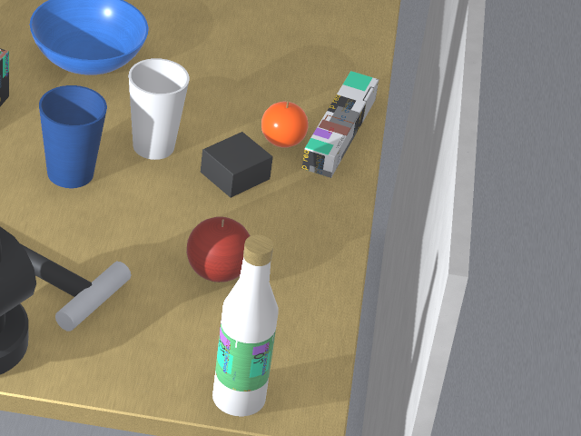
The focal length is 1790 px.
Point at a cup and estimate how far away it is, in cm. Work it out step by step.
Position in the image: (156, 105)
Edges: (159, 59), (159, 158)
Apparent size = 158 - 59 = 99 px
Real size ~ 12.7 cm
Depth = focal length * real size / apparent size = 1790 * 12.7 / 99 = 229.6 cm
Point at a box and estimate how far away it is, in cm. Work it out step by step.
Position in the image: (339, 124)
Edges: (325, 115), (356, 132)
Apparent size = sqrt((356 - 325)**2 + (132 - 115)**2) = 35 px
Real size ~ 4.7 cm
Depth = focal length * real size / apparent size = 1790 * 4.7 / 35 = 240.4 cm
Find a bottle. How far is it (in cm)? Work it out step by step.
Position in the image: (247, 334)
Edges: (221, 322), (275, 328)
Apparent size = sqrt((275 - 221)**2 + (328 - 322)**2) = 54 px
Real size ~ 5.8 cm
Depth = focal length * real size / apparent size = 1790 * 5.8 / 54 = 192.3 cm
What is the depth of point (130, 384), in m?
2.02
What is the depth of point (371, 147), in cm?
238.5
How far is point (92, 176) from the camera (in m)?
2.27
